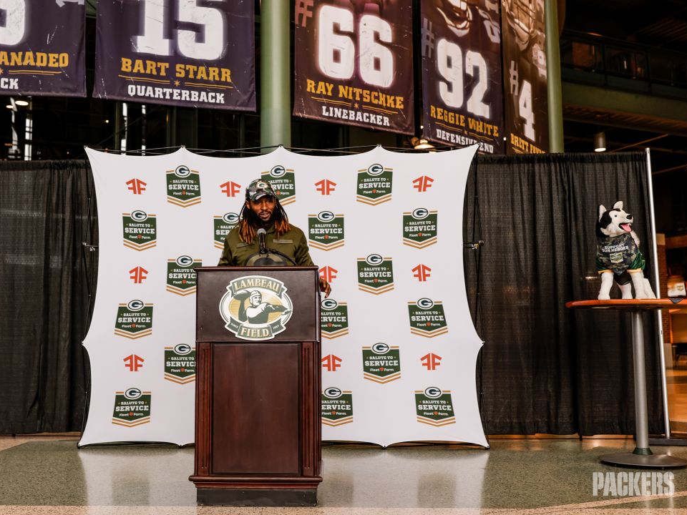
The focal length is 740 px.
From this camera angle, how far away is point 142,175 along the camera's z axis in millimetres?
6014

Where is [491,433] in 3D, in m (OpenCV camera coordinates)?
(1.24, 1.47, 6.25)

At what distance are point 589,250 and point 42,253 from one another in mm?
4773

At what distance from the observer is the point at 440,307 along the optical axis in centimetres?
592

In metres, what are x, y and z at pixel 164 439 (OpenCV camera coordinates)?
(-1.43, 1.46, 5.81)

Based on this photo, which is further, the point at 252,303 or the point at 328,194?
the point at 328,194

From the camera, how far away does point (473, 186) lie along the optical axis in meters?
6.47

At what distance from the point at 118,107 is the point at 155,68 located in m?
7.48

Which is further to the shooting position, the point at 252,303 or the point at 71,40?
the point at 71,40

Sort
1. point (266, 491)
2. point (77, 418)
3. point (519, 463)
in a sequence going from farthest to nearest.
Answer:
point (77, 418) → point (519, 463) → point (266, 491)

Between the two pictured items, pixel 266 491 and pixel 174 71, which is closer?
pixel 266 491

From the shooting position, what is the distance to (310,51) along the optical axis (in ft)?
23.4

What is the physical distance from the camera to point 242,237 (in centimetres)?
461

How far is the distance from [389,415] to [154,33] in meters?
4.02

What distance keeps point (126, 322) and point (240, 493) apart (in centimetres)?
247

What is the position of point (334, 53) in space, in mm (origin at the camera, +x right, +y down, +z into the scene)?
(-90, -2018, 7270)

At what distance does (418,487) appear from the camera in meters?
4.42

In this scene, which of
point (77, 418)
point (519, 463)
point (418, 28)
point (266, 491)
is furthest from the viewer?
point (418, 28)

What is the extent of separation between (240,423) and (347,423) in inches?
82.4

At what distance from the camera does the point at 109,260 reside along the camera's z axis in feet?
19.4

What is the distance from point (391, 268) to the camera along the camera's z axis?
236 inches

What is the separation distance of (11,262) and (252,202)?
3.14 metres

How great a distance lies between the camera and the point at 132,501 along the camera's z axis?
397 cm
